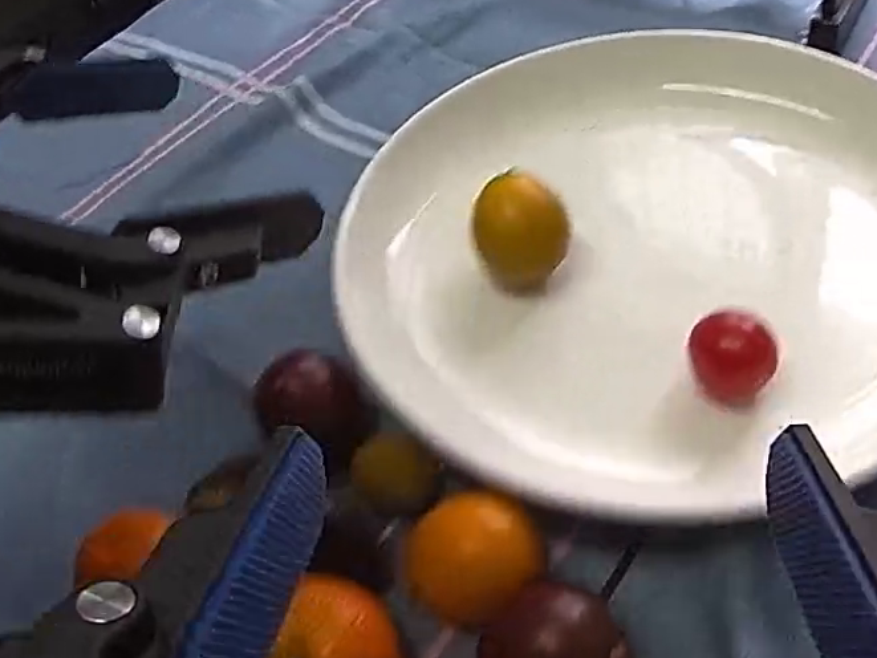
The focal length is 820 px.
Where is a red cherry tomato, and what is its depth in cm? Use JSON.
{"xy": [730, 348], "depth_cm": 25.3}
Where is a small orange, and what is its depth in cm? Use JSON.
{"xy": [472, 552], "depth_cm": 20.8}
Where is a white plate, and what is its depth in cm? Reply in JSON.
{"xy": [759, 174], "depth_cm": 35.0}
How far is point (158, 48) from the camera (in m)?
0.52
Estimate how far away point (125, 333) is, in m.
0.13
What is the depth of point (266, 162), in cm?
40.0
